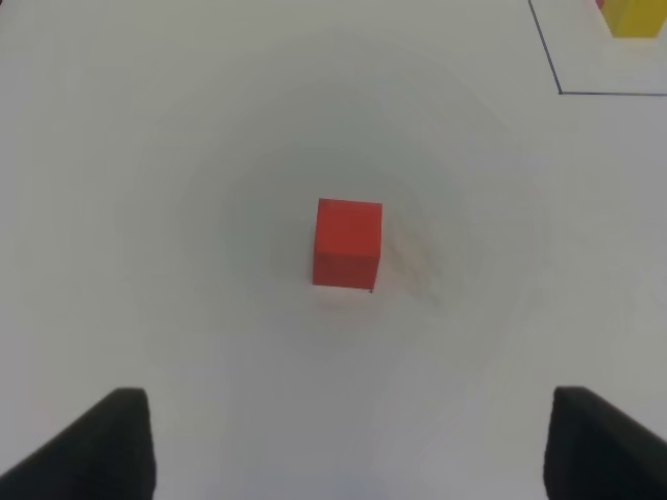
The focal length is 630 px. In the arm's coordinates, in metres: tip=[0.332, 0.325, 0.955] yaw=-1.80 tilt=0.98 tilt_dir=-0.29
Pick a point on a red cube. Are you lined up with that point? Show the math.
Red cube: pixel (346, 243)
Going straight down, the gripper lands: below the picture
Offset right in the picture ≈ 0.018 m
Offset up in the picture ≈ 0.155 m
Picture right, in the arm's axes = (cos(yaw), sin(yaw)) = (cos(-1.80), sin(-1.80)) = (-0.227, -0.974)
Picture up, in the arm's axes = (-sin(yaw), cos(yaw)) = (0.974, -0.227)
Move = offset right × picture right + offset up × picture up = 0.018 × (-0.227, -0.974) + 0.155 × (0.974, -0.227) = (0.147, -0.053) m
Target = tip + move = (0.332, 0.325) + (0.147, -0.053) = (0.479, 0.272) m
Distance to move = √(0.147² + (-0.053)²) = 0.156 m
Lined up (within 0.02 m)? 0.156 ≥ 0.02, so no
